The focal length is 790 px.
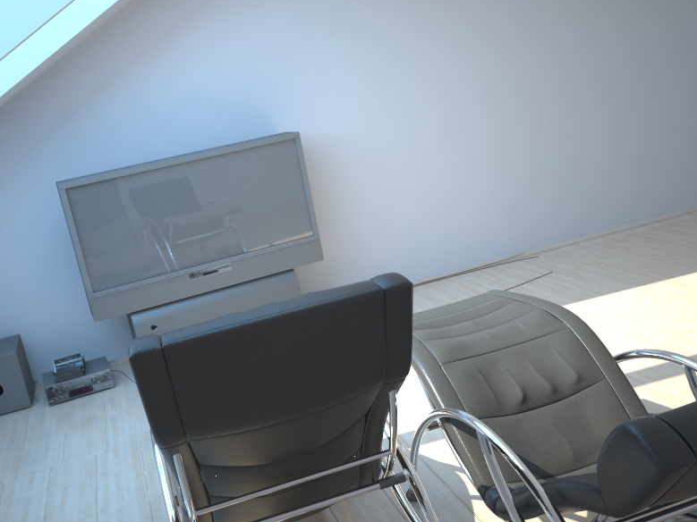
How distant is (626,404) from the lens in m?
2.90

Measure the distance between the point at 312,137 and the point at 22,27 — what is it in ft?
9.38

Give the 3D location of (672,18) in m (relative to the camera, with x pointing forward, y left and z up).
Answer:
(6.87, -2.73, 2.05)

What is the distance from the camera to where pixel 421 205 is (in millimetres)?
6457

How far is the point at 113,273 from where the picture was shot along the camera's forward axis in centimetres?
529

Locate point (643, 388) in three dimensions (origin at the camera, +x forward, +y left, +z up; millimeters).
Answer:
(4015, -1472, -637)

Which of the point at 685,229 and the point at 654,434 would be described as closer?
the point at 654,434

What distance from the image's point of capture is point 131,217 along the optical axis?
528 centimetres

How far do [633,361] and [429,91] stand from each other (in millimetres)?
2866

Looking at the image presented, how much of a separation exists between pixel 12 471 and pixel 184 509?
235 centimetres

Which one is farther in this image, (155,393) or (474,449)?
(474,449)

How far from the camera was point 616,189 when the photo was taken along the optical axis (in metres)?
6.99

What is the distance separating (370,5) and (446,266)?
216 cm

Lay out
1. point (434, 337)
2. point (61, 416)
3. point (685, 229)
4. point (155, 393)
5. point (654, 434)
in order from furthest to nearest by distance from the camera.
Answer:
point (685, 229)
point (61, 416)
point (434, 337)
point (155, 393)
point (654, 434)

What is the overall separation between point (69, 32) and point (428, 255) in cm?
323

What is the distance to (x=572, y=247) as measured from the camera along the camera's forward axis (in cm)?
685

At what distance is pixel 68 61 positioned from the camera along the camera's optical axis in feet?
17.9

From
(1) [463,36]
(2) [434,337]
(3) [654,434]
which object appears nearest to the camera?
(3) [654,434]

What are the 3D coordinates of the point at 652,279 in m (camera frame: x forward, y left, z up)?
(5.64, -2.12, -0.13)

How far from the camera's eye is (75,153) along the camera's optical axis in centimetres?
558

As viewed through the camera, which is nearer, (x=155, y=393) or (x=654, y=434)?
(x=654, y=434)

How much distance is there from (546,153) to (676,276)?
1.63 m

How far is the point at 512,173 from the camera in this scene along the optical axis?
6.66 meters
